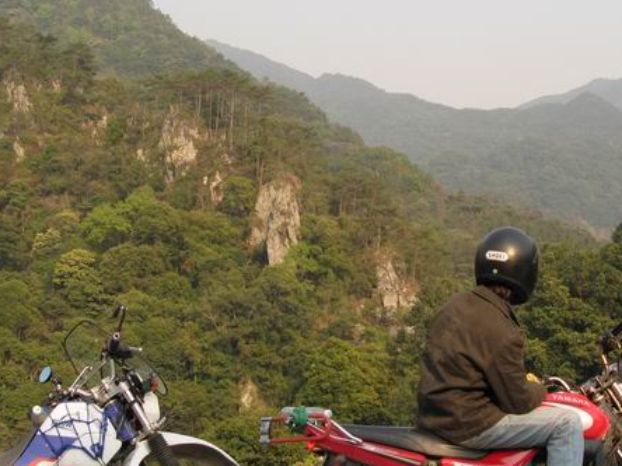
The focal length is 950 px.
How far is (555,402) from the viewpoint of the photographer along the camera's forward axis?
3663 millimetres

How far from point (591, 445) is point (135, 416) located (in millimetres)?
1742

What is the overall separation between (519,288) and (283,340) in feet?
168

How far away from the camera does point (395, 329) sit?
63183 millimetres

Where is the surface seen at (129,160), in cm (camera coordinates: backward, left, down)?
(-7842, 1489, -597)

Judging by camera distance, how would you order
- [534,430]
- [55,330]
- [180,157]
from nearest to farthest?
[534,430] < [55,330] < [180,157]

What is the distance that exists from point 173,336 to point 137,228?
16924mm

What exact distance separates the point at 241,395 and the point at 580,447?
4902cm

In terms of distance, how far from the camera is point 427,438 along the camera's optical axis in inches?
140

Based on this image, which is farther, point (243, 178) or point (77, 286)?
point (243, 178)

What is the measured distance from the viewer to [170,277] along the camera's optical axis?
6182cm

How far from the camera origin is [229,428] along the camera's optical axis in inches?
1310

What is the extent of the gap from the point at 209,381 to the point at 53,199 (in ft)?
98.6

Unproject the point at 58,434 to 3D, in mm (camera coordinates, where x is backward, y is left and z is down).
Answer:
(-3463, 919, 733)

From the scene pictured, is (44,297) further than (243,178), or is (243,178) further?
(243,178)

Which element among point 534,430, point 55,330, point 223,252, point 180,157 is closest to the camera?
point 534,430

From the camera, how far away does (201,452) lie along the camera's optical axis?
12.1 ft

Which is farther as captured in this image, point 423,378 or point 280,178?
point 280,178

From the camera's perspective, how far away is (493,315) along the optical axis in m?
3.56

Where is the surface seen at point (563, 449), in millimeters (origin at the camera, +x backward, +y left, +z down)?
(-3499, -932, 801)

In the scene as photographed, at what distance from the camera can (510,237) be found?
3.79 m

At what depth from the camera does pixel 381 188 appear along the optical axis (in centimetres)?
7587

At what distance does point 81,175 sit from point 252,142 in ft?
46.2
